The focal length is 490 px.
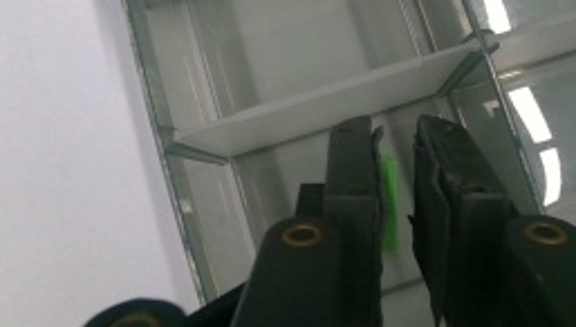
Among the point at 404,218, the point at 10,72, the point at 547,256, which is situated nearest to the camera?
the point at 547,256

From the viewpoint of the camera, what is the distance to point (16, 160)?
0.475 feet

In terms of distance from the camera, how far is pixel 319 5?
136mm

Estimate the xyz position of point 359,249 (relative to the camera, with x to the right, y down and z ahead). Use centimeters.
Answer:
(1.1, 1.3, 7.2)

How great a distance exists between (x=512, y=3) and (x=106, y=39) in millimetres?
117

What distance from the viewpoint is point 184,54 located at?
14.1cm

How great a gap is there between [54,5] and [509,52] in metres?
0.13

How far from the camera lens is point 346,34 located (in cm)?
13.5

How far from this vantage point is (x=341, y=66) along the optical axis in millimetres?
134

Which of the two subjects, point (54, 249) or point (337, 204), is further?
point (54, 249)

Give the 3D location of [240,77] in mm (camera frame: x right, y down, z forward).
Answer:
(-13, -24, 138)

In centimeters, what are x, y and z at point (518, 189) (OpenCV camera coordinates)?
(4.2, 0.5, 8.5)

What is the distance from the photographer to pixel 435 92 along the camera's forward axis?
0.12 meters

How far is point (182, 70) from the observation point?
14.1 cm

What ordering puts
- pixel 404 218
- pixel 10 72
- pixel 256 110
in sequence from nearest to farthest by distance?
pixel 256 110 → pixel 404 218 → pixel 10 72

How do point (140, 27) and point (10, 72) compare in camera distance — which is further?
point (10, 72)

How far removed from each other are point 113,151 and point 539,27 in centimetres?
11.3

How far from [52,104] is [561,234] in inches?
5.28

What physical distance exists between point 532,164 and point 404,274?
0.156 ft

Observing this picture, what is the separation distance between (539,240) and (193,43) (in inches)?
4.29

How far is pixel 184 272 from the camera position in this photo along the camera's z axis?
137 millimetres

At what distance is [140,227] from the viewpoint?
13.9cm
